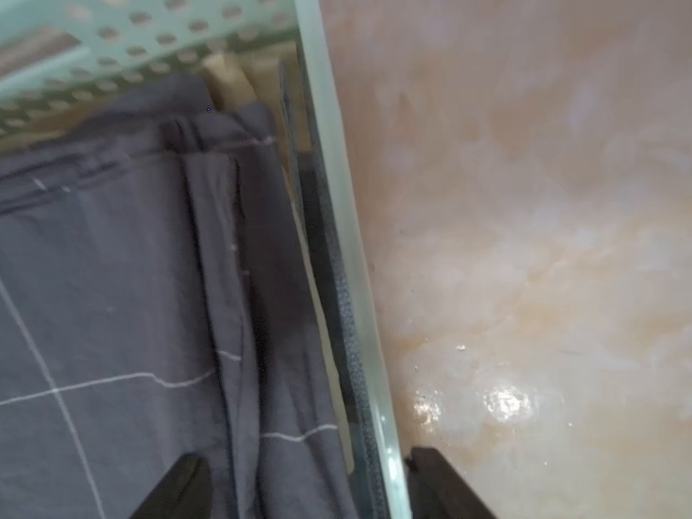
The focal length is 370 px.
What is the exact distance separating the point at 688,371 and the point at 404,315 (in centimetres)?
12.2

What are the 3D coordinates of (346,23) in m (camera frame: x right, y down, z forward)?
(-0.001, -0.103, 0.177)

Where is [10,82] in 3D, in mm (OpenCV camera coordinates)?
(-141, -69, 140)

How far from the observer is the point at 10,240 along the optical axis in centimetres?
11.1

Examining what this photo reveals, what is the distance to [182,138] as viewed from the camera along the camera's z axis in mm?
118

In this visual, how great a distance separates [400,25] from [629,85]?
0.319 feet

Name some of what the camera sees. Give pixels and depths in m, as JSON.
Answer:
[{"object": "pillowcase", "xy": [31, 318], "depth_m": 0.119}]

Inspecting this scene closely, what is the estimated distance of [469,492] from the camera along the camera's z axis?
0.260 ft

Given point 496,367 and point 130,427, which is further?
point 496,367

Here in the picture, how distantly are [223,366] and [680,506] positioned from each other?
216 millimetres

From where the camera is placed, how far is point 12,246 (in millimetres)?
112

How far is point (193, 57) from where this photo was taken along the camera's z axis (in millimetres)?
158

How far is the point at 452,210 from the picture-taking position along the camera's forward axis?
7.17 inches

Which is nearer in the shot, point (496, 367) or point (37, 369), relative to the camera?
point (37, 369)

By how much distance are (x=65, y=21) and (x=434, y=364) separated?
0.667 ft

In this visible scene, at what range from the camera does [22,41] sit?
12.2 cm

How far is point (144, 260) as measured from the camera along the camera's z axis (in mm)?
113

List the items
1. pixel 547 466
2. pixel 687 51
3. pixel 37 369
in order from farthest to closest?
pixel 547 466 > pixel 687 51 > pixel 37 369
